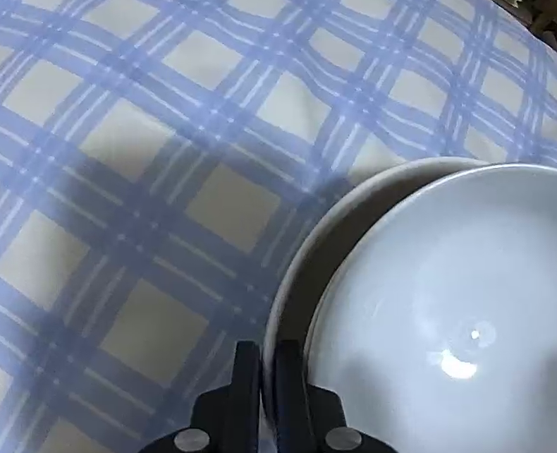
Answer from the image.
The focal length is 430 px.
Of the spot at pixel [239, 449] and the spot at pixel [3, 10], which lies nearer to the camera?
The spot at pixel [239, 449].
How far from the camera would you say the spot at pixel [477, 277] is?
13.4 cm.
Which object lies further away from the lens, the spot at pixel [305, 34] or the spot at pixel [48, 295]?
The spot at pixel [305, 34].
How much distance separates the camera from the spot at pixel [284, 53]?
20.3 cm.
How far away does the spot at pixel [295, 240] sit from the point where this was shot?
16.6 cm.
